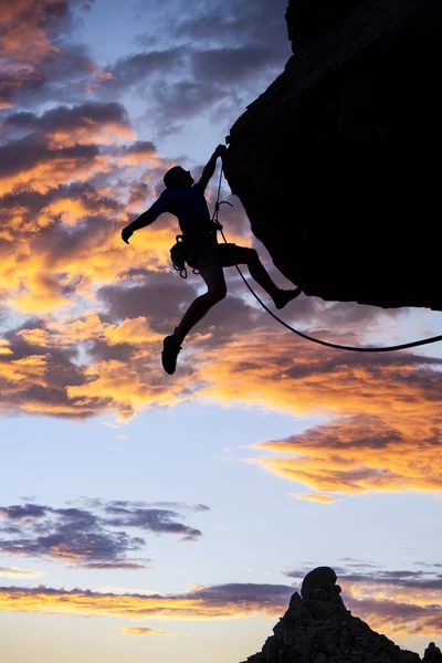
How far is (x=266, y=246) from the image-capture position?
12.2 metres

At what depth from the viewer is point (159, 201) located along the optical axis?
37.3 ft

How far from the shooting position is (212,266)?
11.4 meters

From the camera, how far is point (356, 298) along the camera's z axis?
12.3 m

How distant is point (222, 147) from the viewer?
459 inches

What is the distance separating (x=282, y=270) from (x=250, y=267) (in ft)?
1.71

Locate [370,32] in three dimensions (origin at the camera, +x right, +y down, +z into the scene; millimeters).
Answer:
(1631, -3255, 9148)

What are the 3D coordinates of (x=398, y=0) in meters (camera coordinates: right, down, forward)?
(1.92, -3.58, 9.09)

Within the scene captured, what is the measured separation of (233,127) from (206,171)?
0.73 meters

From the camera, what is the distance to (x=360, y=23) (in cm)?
966

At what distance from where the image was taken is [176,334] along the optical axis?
37.5 feet

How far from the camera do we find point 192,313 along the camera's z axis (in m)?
11.2

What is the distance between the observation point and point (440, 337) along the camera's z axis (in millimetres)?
10086

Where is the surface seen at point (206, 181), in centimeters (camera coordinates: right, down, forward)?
(-21, -208, 1167)
